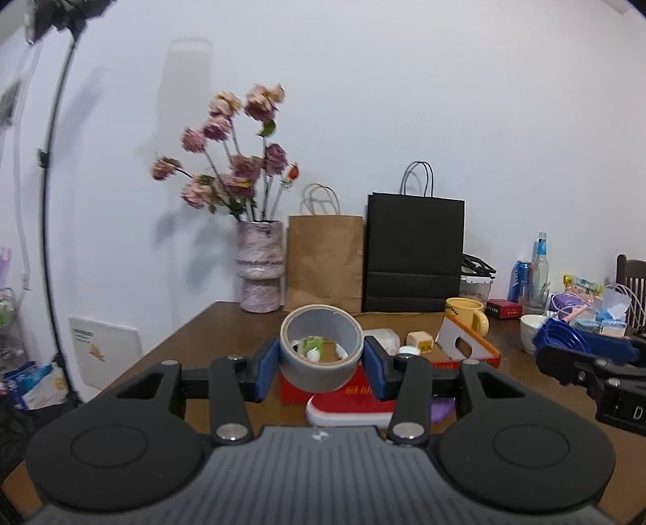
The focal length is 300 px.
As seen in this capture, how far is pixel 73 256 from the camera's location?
91.6 centimetres

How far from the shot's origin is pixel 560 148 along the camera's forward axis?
2.505ft

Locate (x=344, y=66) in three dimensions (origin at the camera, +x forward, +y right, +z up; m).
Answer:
(0.774, 0.068, 0.620)

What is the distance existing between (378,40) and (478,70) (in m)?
0.347

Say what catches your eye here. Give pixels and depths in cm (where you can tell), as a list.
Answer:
- grey tape roll [321,350]
- wooden table [194,343]: 56.3 cm

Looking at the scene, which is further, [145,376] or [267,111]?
[267,111]

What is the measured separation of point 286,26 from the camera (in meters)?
0.753

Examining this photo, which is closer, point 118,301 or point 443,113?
point 443,113

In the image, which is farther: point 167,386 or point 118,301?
point 118,301

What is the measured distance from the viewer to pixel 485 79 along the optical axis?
748 mm

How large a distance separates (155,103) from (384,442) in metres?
1.139

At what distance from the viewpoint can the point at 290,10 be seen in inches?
29.11

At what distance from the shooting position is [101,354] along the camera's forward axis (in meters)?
0.968

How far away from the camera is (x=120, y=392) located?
7.0 centimetres

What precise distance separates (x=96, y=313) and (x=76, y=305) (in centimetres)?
12.9

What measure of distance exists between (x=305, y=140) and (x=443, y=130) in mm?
419

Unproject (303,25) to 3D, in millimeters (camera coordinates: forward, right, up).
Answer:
(750, -60, 799)

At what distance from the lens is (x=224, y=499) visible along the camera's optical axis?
1.51 inches
